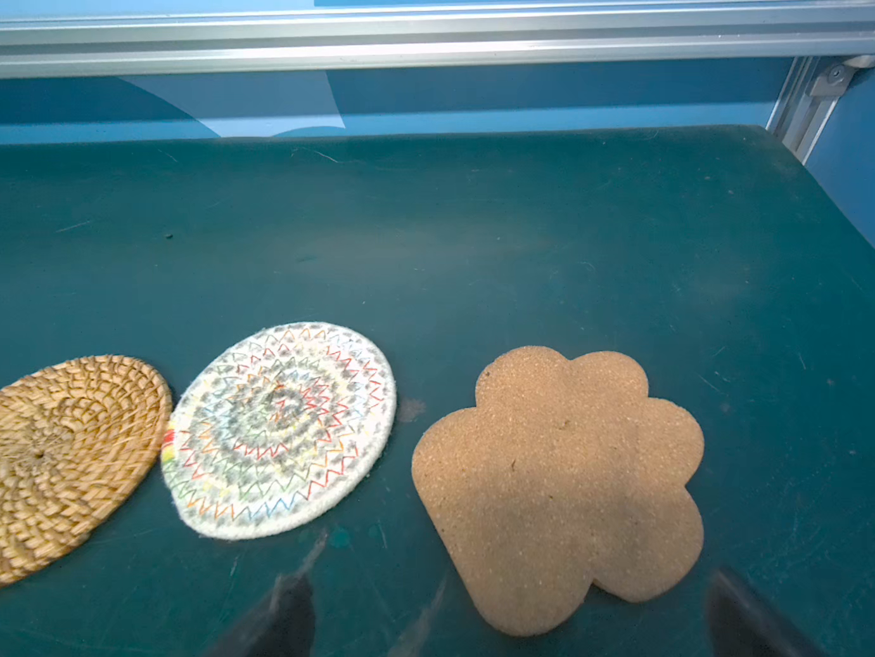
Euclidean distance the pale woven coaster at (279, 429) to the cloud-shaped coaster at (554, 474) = 13cm
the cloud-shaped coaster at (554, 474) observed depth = 18cm
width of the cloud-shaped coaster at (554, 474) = 12cm
